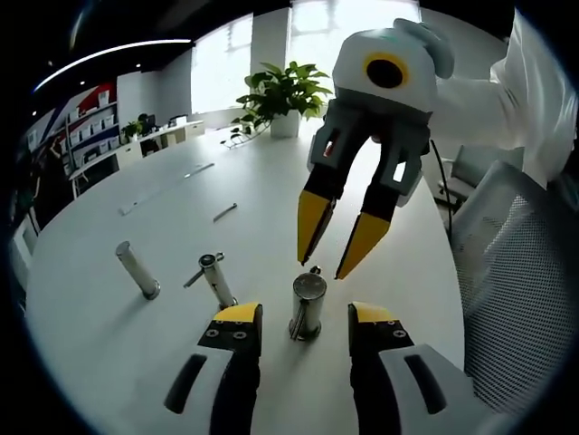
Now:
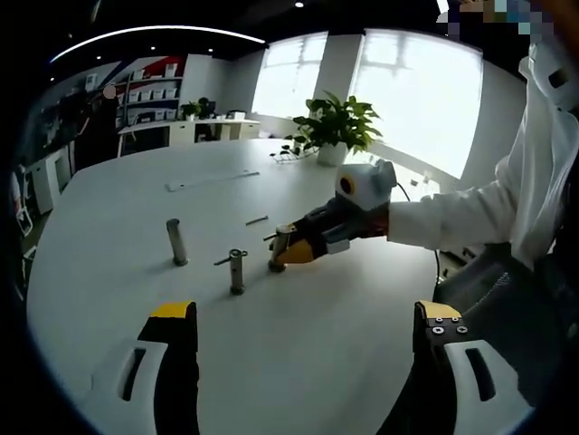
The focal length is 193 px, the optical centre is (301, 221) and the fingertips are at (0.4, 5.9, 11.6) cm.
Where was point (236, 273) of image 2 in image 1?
[218, 287]
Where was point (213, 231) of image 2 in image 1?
[178, 242]
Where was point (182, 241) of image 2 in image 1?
[142, 267]
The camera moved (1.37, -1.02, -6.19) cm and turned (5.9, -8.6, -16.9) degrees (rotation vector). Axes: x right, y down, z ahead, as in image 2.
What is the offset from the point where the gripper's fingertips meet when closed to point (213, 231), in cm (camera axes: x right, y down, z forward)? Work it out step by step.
Same point in image 1: (178, 242)
Lens distortion: too large to triangulate
Depth ≈ 30.7 cm
Right of the camera ≈ -15.1 cm
Down from the camera ≈ 1.7 cm
From the fingertips = (right, down, depth) - fingertips = (-15.1, 1.7, 30.7) - (0.4, 5.9, 11.6) = (-15.5, -4.2, 19.1) cm
Between the fingers? no
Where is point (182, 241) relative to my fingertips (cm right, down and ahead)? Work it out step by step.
Same point in image 1: (142, 267)
Lens distortion: too large to triangulate
Depth ≈ 21.8 cm
Right of the camera ≈ -15.8 cm
Down from the camera ≈ 2.6 cm
From the fingertips = (right, down, depth) - fingertips = (-15.8, 2.6, 21.8) - (0.4, 5.9, 11.6) = (-16.2, -3.3, 10.2) cm
Between the fingers? no
